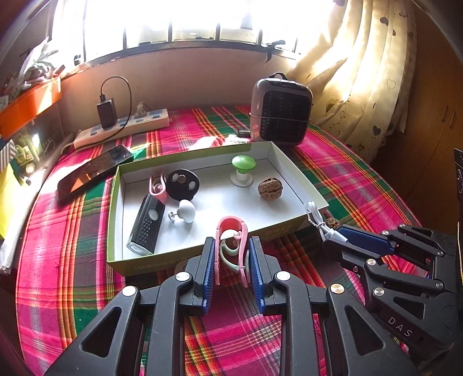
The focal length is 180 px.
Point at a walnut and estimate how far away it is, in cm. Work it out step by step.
Pixel: (270, 188)
Edges: (259, 193), (282, 185)
Span in pixels = sqrt((282 - 259)^2 + (193 - 185)^2) = 24 px
Real span: about 3.1 cm
Depth = focal length * real span / span in pixels = 180 * 3.1 / 24 = 23.2 cm
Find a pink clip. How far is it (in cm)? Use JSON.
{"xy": [230, 222], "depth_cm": 12.2}
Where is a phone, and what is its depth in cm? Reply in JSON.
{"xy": [102, 166], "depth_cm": 24.4}
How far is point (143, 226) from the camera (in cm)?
15.9
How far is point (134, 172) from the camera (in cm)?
22.4
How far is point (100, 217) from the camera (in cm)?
18.8
